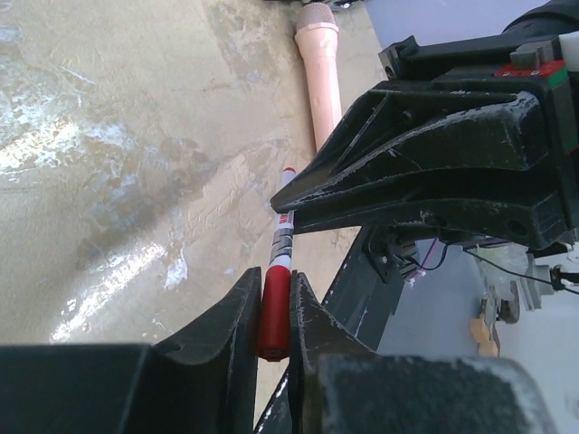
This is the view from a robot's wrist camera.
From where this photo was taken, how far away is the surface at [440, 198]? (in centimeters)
about 14 cm

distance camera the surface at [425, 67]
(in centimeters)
about 16 cm

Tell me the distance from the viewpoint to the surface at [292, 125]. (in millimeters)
about 380 mm

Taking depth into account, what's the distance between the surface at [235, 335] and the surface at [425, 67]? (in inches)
about 6 in

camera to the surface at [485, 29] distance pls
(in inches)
about 22 in

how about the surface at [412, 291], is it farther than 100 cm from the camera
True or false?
false

